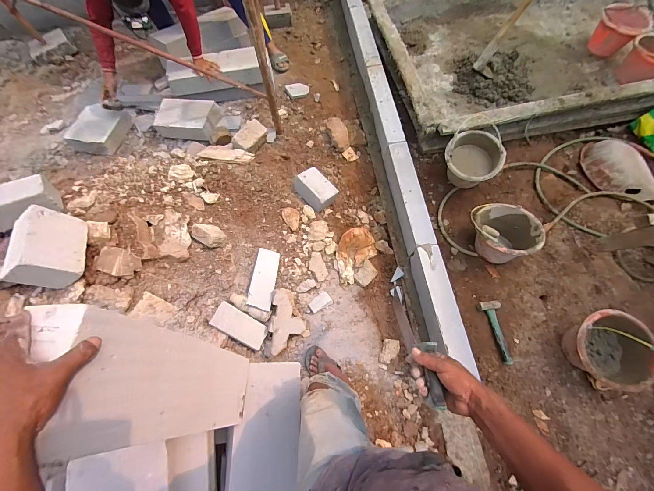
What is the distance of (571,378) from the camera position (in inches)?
51.76

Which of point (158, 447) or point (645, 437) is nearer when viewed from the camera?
point (158, 447)

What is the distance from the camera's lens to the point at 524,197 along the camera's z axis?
169.7 cm

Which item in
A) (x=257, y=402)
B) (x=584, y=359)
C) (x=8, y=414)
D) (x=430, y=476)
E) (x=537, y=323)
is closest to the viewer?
(x=8, y=414)

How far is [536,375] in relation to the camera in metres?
1.32

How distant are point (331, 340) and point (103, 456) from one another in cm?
82.6

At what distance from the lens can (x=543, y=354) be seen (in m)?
1.33

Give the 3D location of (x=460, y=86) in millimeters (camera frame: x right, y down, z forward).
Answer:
(964, -1147, 2037)

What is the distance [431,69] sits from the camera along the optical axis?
6.970 ft

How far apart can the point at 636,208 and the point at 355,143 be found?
1.72m

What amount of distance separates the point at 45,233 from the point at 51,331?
0.67 meters

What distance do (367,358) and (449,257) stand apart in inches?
28.60

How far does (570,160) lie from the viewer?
1.86 m

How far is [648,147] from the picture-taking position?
1.93 m

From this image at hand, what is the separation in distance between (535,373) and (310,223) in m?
1.28

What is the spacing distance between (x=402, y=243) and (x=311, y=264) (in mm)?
538

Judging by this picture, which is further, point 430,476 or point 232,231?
point 232,231

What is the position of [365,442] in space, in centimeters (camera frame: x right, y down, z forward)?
(7.9, 40.9, 58.6)

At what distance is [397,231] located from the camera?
62.53 inches

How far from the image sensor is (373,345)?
1.30 m

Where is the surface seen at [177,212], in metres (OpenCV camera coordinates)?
(-0.619, -0.137, 1.170)

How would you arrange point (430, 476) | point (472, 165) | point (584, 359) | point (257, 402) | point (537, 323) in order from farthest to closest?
1. point (472, 165)
2. point (537, 323)
3. point (584, 359)
4. point (257, 402)
5. point (430, 476)

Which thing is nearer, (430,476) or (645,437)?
(430,476)
